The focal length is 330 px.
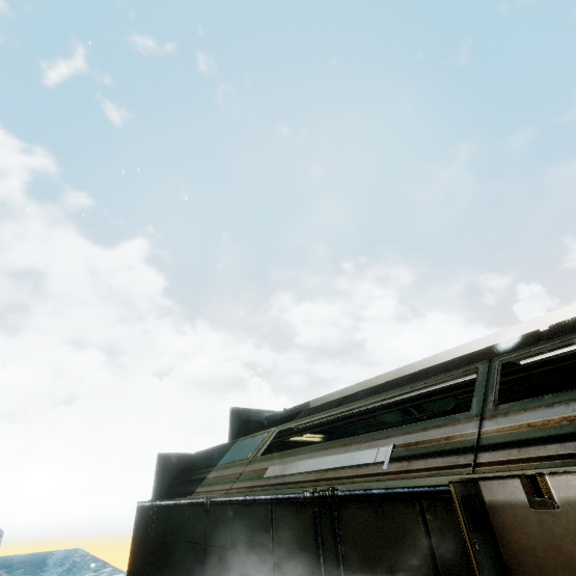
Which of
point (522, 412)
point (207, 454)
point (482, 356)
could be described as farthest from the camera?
point (207, 454)

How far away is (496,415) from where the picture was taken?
2579 mm

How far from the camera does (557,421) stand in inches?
86.4

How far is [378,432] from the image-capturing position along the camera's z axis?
3.45m

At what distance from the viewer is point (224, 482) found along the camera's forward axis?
5.14 m

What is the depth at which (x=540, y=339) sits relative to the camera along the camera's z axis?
4339 mm

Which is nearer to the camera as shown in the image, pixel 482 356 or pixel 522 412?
pixel 522 412

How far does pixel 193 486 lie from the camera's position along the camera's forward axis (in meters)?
5.99

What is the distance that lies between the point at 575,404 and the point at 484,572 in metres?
1.13

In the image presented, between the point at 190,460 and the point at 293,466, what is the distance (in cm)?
477

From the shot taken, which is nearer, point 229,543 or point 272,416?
point 229,543

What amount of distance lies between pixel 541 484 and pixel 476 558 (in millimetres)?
547

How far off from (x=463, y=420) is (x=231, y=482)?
3.58m

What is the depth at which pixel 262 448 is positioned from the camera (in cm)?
525

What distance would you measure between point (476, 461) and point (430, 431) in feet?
1.91

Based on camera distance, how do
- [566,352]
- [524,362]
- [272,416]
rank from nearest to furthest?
[566,352] → [524,362] → [272,416]

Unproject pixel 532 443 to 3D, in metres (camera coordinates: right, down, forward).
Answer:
(1.50, 0.96, 2.18)

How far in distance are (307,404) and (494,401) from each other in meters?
5.88

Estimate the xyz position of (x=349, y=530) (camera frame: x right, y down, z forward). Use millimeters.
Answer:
(447, 1828, 2620)

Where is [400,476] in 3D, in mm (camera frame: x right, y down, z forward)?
(859, 1471, 2713)

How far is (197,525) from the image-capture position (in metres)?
4.59

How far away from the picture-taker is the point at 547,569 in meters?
1.87

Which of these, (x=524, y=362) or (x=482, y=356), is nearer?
(x=524, y=362)
